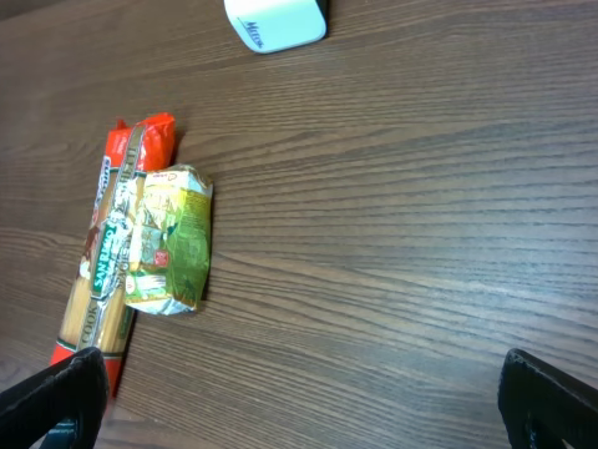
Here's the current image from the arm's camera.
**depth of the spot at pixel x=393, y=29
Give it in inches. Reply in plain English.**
The spot at pixel x=393, y=29 sits about 14.2 in away.

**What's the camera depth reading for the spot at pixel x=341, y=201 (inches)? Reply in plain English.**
Approximately 13.5 in.

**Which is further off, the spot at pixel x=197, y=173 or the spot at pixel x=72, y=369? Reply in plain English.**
The farther one is the spot at pixel x=197, y=173.

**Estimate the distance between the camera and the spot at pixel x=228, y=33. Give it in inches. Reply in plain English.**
That's 18.0 in.

